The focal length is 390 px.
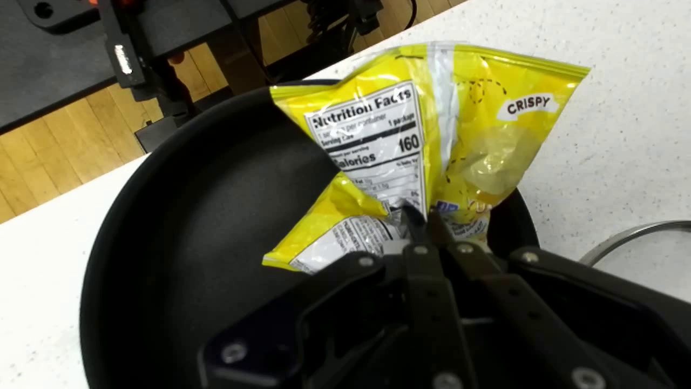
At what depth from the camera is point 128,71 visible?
0.259m

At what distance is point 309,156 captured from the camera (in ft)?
0.931

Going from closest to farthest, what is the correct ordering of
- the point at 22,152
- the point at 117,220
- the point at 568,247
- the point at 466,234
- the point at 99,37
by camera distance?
the point at 466,234 → the point at 117,220 → the point at 99,37 → the point at 568,247 → the point at 22,152

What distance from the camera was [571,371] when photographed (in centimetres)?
7.0

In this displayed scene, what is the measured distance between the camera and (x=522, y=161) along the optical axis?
0.511 ft

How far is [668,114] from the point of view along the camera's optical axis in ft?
1.135

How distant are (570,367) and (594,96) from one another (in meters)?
0.329

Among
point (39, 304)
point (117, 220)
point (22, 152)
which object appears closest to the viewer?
point (117, 220)

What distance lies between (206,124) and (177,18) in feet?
0.437

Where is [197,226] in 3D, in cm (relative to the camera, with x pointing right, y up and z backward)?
(-10.5, -2.5, -27.3)

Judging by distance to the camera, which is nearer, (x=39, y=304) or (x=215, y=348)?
(x=215, y=348)

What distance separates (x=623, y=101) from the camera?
0.337m

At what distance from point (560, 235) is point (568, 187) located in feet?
0.136

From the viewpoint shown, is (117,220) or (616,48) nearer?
(117,220)

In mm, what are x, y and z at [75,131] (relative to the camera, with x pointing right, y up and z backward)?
(-725, 156, -1044)

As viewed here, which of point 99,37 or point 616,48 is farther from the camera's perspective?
point 616,48

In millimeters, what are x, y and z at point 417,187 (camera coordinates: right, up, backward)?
(27, 1, -156)

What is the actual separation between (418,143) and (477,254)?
4.8 cm

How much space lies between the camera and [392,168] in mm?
155

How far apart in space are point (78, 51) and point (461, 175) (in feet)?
0.978

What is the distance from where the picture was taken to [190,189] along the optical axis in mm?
263

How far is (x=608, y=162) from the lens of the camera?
0.337 m

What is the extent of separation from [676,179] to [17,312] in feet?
1.723
